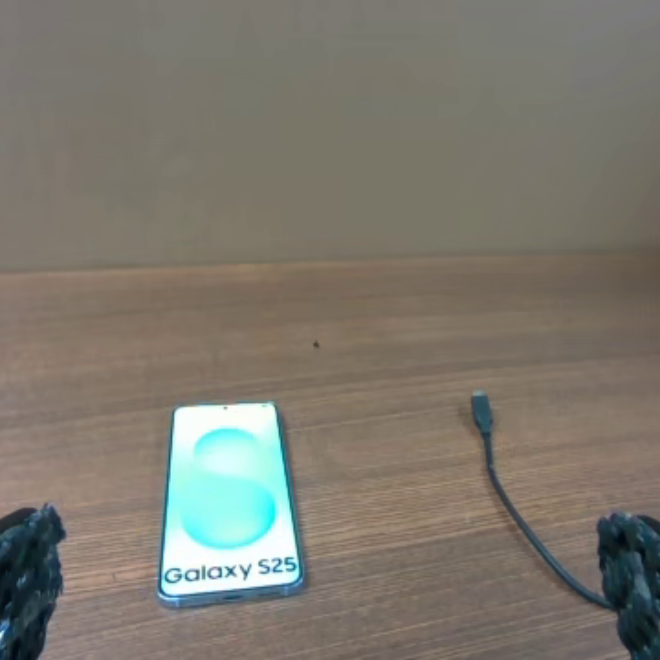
1. From the fingertips, how would one move along the gripper's axes to arrive at the phone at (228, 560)?
a. 5.6 cm right, 15.8 cm up, 14.2 cm forward
b. 5.6 cm left, 15.8 cm down, 14.2 cm forward
c. 5.6 cm right, 15.8 cm down, 14.2 cm forward
d. 5.6 cm left, 15.8 cm up, 14.2 cm forward
b
